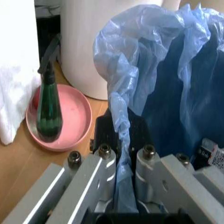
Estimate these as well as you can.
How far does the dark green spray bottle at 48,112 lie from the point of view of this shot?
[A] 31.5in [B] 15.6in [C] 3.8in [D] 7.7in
[B]
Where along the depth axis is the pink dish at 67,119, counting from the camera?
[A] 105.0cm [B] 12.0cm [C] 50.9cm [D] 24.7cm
[C]
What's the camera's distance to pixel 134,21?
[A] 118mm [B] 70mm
[A]
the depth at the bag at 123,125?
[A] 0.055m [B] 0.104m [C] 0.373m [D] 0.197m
[B]
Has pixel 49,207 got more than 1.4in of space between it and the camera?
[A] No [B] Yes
[B]
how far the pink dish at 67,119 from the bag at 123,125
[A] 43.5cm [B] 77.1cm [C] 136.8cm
[A]
